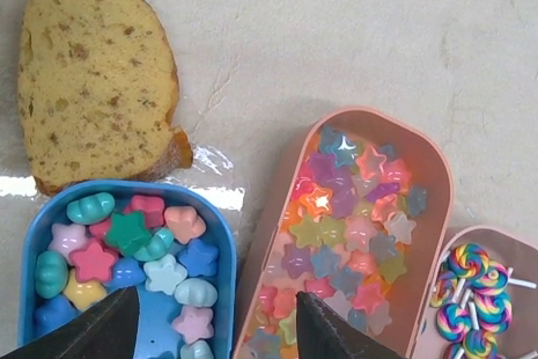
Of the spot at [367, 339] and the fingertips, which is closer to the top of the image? The fingertips are closer to the top edge than the spot at [367, 339].
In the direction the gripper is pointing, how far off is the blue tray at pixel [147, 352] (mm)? Ignoring sideways offset, the blue tray at pixel [147, 352] is ahead of the fingertips along the gripper's pointing direction by 38 mm.
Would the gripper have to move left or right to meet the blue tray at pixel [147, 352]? The lateral correction needed for the blue tray at pixel [147, 352] is to the left.
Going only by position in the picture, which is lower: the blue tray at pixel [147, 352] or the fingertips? In the picture, the blue tray at pixel [147, 352] appears lower than the fingertips.
